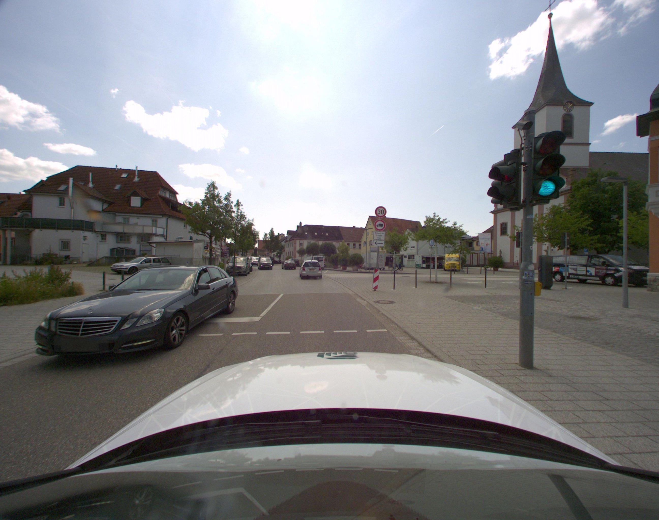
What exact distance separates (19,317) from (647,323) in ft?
51.3

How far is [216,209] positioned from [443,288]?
1355 cm

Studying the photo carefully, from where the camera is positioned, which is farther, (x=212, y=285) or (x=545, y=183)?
(x=212, y=285)

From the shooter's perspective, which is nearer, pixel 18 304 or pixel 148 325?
pixel 148 325

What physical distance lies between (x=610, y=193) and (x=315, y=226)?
59971 mm

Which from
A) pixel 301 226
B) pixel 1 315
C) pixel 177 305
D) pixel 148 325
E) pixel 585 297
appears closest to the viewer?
pixel 148 325

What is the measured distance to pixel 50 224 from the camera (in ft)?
88.5

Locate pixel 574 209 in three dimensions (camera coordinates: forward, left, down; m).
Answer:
(31.31, -30.57, -6.19)

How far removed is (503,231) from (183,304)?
186 ft

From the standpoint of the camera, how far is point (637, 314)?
682 centimetres

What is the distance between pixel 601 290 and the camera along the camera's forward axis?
12328 mm

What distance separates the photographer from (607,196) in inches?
1077

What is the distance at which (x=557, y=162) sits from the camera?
3.03 meters

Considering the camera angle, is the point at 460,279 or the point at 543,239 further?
the point at 460,279

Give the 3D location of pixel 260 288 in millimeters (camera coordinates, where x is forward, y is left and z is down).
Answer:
(14126, 4195, 1678)

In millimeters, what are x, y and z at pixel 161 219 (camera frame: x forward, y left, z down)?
(34144, 23853, -5320)

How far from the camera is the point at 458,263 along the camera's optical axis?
34.2 metres

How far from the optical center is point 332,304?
8472 mm

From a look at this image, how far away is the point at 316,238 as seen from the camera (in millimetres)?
71709

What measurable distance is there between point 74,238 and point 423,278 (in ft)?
123

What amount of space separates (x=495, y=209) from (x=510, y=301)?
164 feet

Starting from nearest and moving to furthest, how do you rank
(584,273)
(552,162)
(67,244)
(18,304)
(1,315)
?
(552,162), (1,315), (18,304), (584,273), (67,244)

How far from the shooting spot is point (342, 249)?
59.9 m
